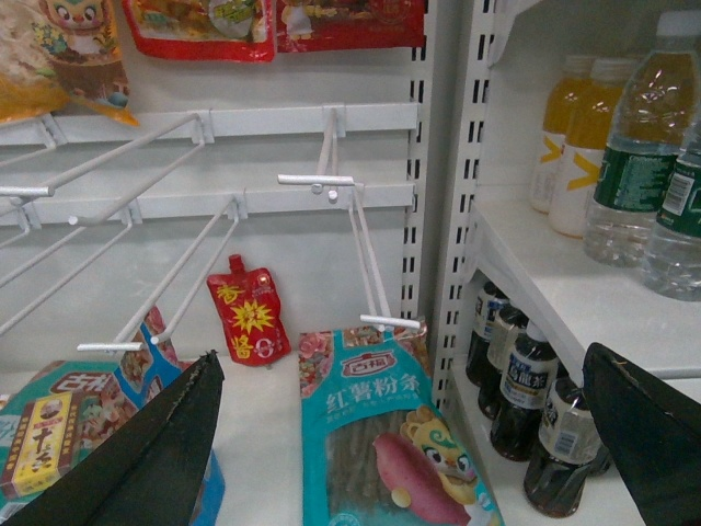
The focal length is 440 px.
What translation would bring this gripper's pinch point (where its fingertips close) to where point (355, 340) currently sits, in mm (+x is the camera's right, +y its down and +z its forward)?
(-18, 74, 570)

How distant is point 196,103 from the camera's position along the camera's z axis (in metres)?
0.490

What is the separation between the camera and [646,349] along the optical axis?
331 millimetres

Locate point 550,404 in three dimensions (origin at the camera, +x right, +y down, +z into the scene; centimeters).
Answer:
(19.9, 13.5, 46.3)

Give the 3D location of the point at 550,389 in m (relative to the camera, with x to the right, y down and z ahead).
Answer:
(0.202, 0.121, 0.469)

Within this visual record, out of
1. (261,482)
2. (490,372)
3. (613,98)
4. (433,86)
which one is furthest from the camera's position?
(490,372)

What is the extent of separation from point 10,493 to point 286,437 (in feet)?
0.941

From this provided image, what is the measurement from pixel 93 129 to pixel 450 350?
58.9 cm

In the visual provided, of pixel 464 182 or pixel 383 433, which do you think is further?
pixel 464 182

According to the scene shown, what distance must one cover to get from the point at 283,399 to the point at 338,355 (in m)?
0.100

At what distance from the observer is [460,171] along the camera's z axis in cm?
58.3

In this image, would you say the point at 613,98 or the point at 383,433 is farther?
the point at 383,433

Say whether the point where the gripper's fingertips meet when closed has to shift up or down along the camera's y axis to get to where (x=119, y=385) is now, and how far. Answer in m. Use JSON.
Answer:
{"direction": "down", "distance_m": 0.066}

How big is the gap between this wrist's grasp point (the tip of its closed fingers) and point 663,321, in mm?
353

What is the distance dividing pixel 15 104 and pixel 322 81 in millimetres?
316

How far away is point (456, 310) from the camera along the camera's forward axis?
2.276 ft

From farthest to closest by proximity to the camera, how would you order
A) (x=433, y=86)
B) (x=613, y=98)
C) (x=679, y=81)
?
1. (x=433, y=86)
2. (x=613, y=98)
3. (x=679, y=81)

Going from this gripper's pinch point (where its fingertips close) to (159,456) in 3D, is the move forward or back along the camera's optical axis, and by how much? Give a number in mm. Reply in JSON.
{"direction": "back", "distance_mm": 28}

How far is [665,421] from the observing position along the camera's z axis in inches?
3.02

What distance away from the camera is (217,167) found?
53.3cm

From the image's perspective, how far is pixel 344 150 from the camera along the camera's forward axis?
1.791 feet

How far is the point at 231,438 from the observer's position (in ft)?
1.818

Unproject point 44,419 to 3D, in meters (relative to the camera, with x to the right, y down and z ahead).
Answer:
(-0.257, 0.115, 0.353)

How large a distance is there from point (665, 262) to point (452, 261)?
0.300 m

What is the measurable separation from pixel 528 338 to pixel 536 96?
29.3 cm

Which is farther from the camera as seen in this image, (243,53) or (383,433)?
(383,433)

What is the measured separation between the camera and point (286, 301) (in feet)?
2.163
